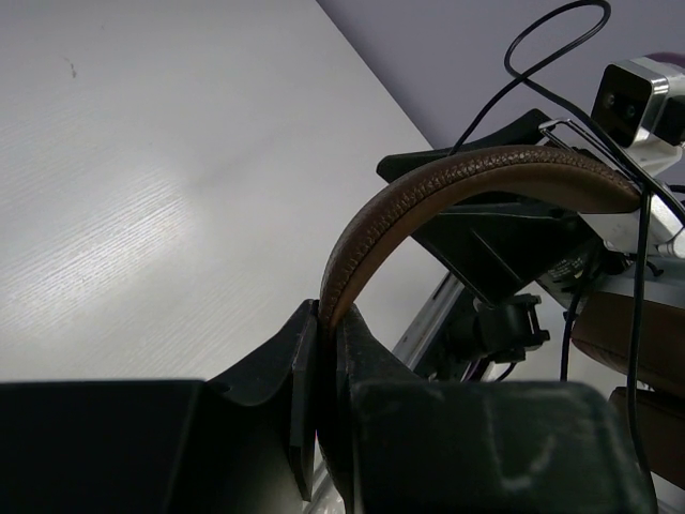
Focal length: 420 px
What is the distance between the camera and the spot at (269, 363)? 8.9 cm
I need to know: is the spot at (95, 82) nearer the camera than the spot at (468, 17) is? (Y/N) Y
Please report the distance between the lens and the spot at (121, 16). 51.8 cm
Estimate how far from the lens the spot at (10, 120) is. 41.3 cm
